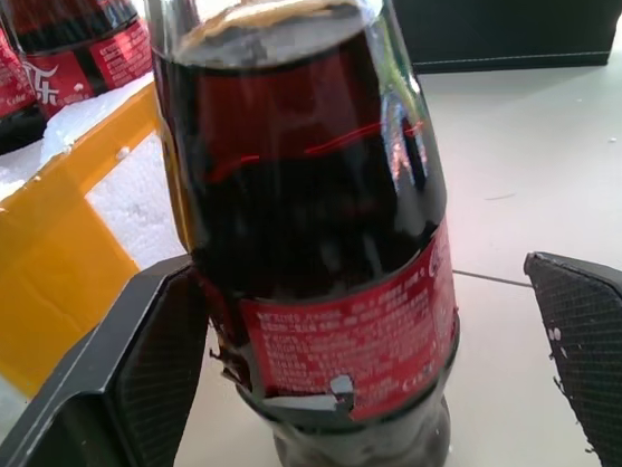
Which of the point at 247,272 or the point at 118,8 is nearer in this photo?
the point at 247,272

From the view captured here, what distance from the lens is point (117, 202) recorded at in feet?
0.47

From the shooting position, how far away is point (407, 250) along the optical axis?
71 millimetres

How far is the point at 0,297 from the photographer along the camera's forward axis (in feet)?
0.38

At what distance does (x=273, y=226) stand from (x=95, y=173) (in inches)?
3.73

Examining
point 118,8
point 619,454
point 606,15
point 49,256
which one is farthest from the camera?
point 606,15

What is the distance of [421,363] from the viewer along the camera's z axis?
0.08 meters

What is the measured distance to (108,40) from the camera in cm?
16.1

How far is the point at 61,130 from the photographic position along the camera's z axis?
0.467 feet

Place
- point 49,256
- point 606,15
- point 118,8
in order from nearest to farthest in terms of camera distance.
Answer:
point 49,256 → point 118,8 → point 606,15

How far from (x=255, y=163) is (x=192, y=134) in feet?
0.04

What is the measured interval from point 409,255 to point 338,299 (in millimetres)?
13

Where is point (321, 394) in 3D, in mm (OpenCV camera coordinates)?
(2, 29, 78)

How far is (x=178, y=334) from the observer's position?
2.90 inches

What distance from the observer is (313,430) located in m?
0.09

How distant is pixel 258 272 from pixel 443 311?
0.126ft

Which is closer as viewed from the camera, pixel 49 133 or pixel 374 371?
pixel 374 371

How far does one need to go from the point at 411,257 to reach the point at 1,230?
10.5cm

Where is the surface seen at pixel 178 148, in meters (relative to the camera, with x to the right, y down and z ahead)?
(-0.021, -0.013, 0.070)

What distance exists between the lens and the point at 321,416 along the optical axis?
8.1 cm

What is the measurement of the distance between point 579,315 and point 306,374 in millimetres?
50

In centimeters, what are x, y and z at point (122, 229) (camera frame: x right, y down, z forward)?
(-6.3, -0.1, 14.7)
